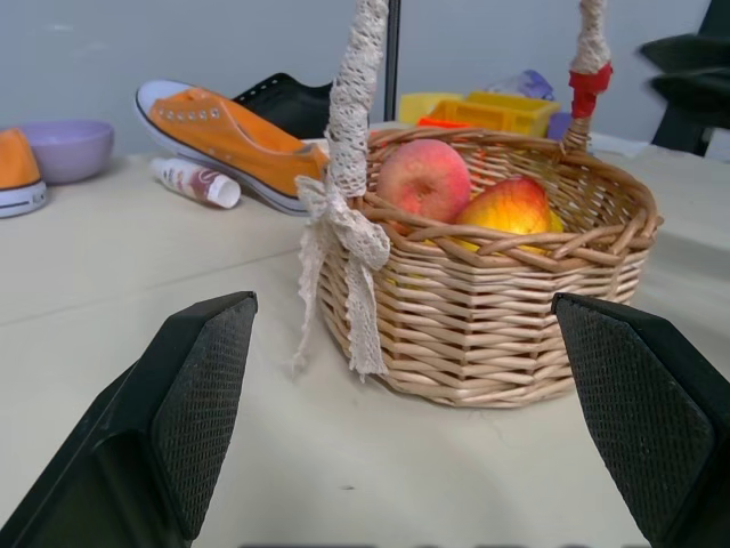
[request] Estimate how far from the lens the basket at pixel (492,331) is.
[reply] About 21.1 centimeters.
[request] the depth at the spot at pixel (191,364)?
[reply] About 6.8 centimeters.
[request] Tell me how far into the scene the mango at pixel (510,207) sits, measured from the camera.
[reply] About 23.5 centimeters.
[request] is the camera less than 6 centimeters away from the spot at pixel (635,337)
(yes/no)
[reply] No.
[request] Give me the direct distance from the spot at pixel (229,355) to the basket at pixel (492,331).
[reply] About 15.3 centimeters.
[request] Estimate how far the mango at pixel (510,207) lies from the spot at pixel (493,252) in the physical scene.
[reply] About 5.4 centimeters.
